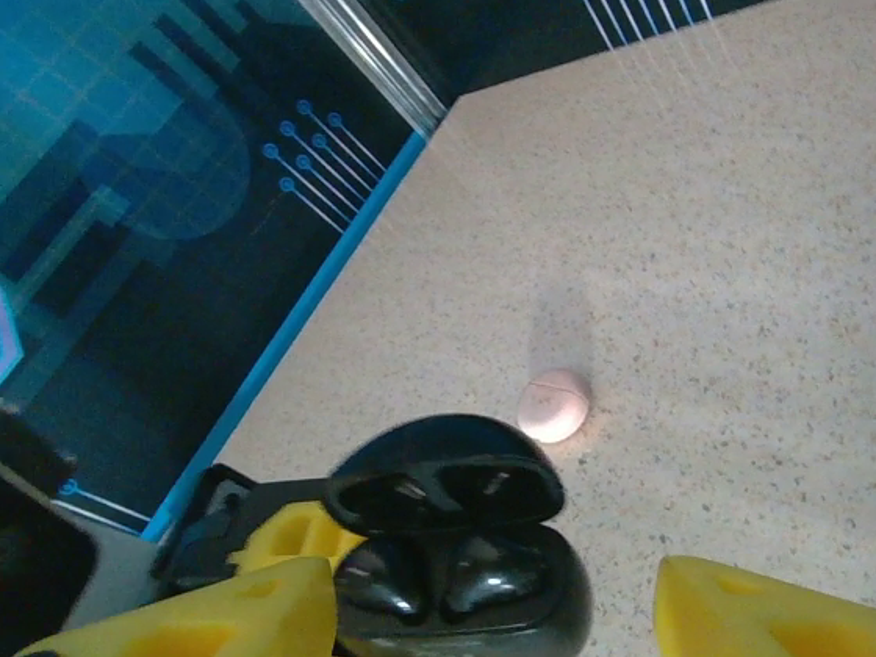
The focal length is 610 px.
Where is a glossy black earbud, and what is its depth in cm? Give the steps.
Location: (382, 576)
Endpoints: (341, 563), (425, 587)
Span in pixels = √((425 − 341)² + (587 − 563)²) = 87 px
Actual span ≈ 1.6 cm
Depth = focal length × actual span ÷ span in pixels = 610 × 1.6 ÷ 87 = 11.2 cm
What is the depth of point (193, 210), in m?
0.71
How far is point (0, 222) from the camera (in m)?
0.60
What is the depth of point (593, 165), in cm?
53.1
